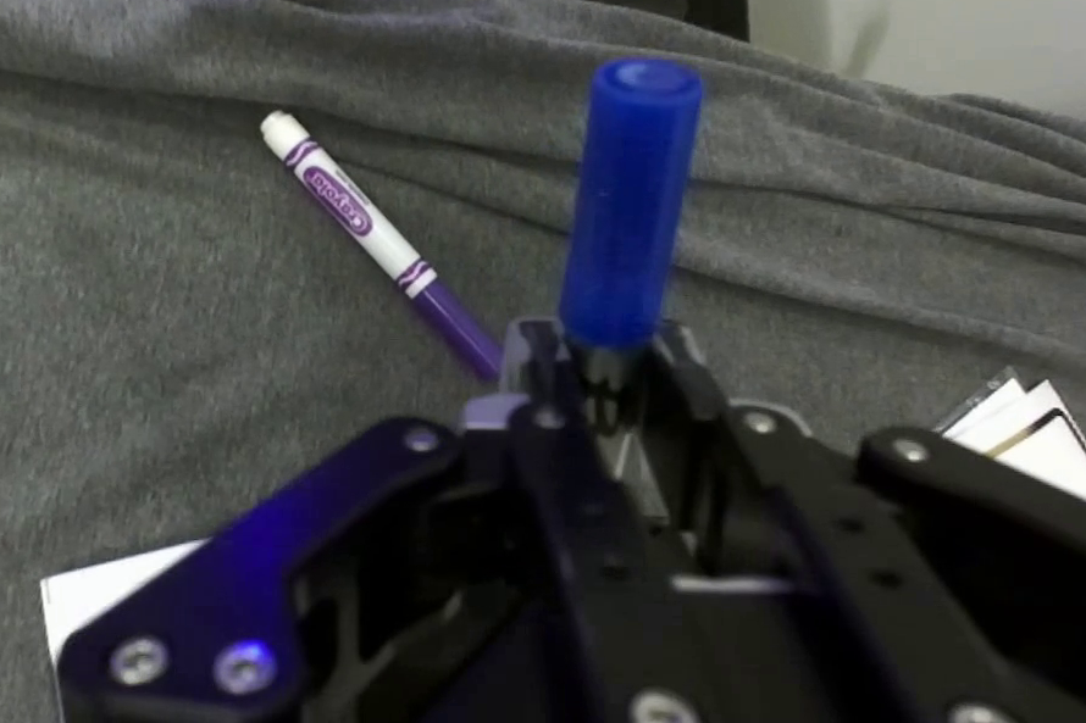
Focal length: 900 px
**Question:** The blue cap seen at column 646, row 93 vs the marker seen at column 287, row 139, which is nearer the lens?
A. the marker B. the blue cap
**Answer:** B

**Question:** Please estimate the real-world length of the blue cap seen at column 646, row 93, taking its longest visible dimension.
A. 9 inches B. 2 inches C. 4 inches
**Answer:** B

